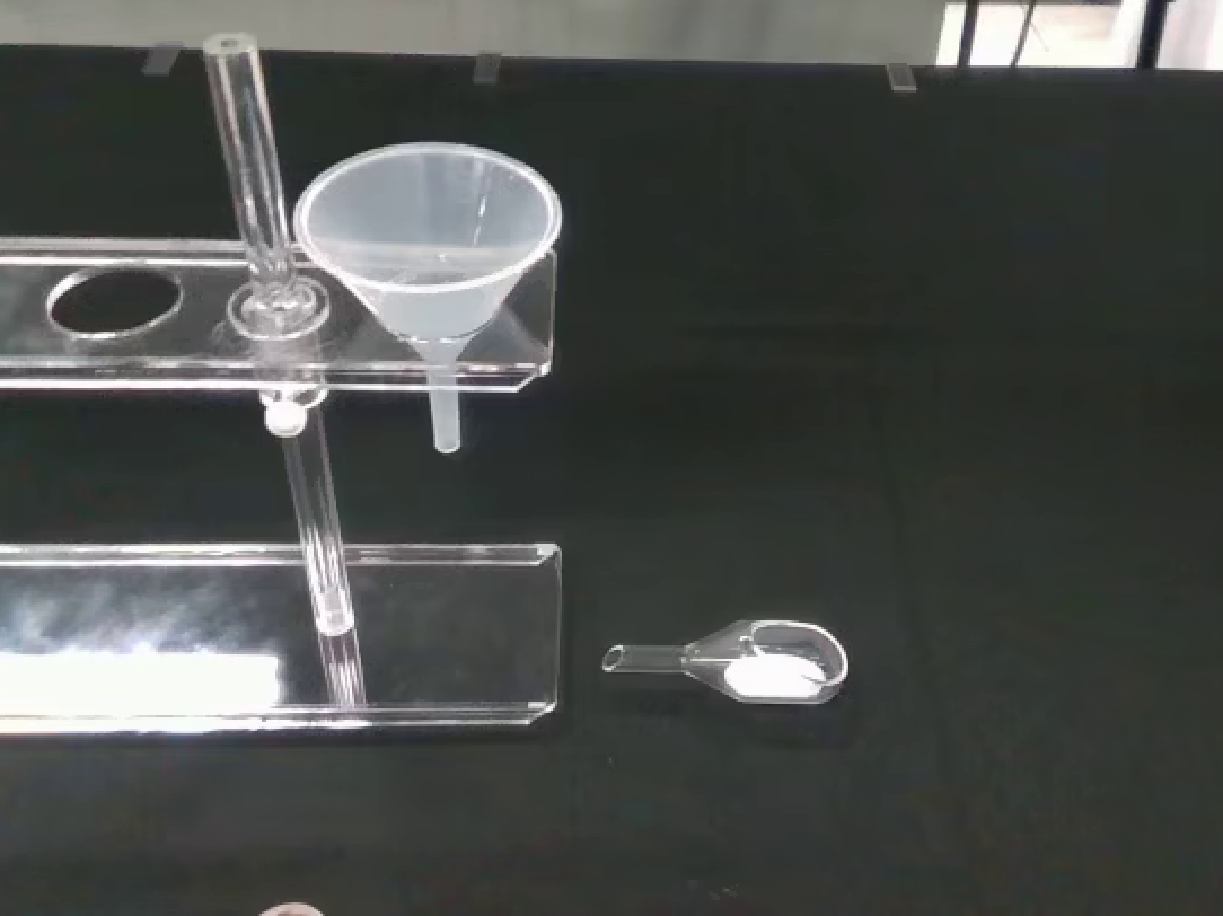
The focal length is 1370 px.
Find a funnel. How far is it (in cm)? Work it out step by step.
Location: (429, 240)
Endpoints: (377, 319), (556, 196)
Size in pixels = √((556 − 377)² + (319 − 196)²) = 217 px
True size ≈ 7.5 cm
Distance from the camera = focal length × true size / size in pixels = 1370 × 7.5 / 217 = 47.4 cm
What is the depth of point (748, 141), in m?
0.966
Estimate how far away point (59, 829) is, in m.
0.539
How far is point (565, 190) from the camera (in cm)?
90.5
